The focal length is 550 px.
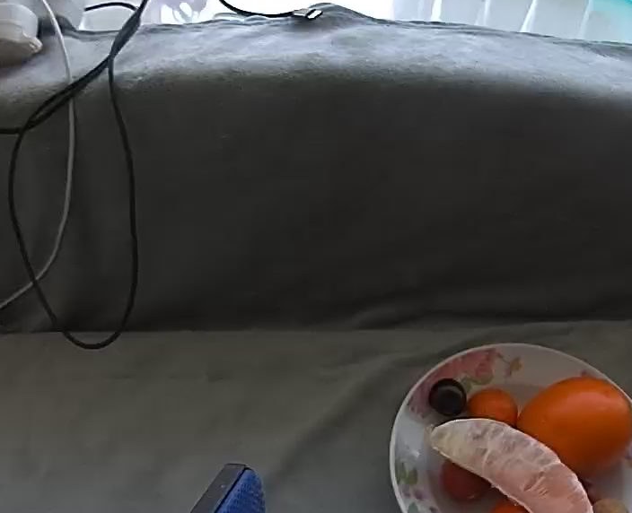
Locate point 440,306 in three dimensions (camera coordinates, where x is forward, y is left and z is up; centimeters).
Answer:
(42.4, -9.7, -3.9)

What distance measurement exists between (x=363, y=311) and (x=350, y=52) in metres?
0.20

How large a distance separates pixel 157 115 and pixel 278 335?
18.2cm

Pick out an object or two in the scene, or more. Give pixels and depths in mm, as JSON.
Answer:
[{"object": "blanket-covered bolster", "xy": [330, 171], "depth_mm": 340}, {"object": "peeled citrus segment", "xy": [520, 481], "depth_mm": 264}, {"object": "dark round fruit", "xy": [447, 395], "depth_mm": 323}]

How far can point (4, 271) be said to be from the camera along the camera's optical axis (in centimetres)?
38.9

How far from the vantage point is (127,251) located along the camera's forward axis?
0.38 meters

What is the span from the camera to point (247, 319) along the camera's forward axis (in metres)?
0.43

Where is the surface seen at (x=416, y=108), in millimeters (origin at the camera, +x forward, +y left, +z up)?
(310, -55, 86)

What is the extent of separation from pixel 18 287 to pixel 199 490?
225mm

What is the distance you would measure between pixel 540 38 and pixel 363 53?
145 mm

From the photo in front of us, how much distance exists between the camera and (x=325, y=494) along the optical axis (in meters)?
0.32

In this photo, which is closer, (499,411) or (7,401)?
(499,411)

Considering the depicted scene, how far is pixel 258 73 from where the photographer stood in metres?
0.30

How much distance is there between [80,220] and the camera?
361 mm

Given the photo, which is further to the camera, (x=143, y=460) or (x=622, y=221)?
(x=622, y=221)

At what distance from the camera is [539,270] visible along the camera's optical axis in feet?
1.31

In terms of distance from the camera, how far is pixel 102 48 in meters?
0.33
